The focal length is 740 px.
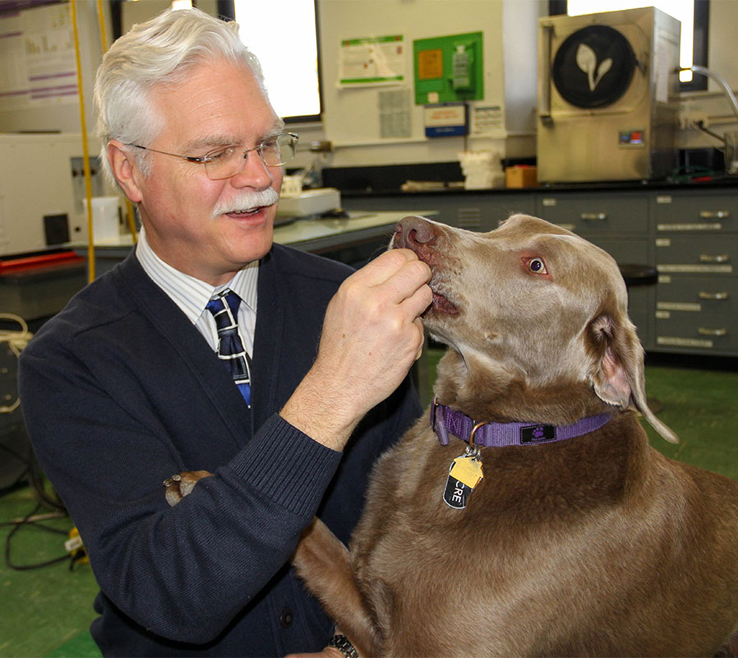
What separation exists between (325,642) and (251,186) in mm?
840

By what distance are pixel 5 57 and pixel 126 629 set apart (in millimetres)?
5809

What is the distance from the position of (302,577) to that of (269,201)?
2.20ft

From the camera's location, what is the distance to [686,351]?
4.60m

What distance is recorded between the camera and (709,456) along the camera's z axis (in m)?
3.33

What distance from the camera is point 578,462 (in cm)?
125

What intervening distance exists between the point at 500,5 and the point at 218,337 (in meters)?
4.67

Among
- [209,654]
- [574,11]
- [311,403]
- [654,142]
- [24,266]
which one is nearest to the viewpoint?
[311,403]

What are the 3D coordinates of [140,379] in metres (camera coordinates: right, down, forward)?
(-0.38, 0.08, 1.22)

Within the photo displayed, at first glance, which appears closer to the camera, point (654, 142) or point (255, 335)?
point (255, 335)

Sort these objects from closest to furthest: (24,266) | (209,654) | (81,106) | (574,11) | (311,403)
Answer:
(311,403), (209,654), (81,106), (24,266), (574,11)

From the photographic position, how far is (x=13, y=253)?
11.0 ft

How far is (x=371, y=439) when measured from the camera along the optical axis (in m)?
1.51

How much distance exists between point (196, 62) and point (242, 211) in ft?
0.87

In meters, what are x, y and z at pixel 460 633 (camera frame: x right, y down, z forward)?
(0.14, 0.47, 1.14)

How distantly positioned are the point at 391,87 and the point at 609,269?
4.88 metres

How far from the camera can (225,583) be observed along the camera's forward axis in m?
0.98

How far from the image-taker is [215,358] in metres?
1.27

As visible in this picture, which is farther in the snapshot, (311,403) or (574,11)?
(574,11)

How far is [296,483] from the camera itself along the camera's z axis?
0.95 metres

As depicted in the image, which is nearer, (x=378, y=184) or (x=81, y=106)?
(x=81, y=106)

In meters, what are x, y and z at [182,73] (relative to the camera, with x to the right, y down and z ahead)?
(-0.32, -0.44, 1.28)

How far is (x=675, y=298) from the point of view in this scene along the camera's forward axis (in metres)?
4.56
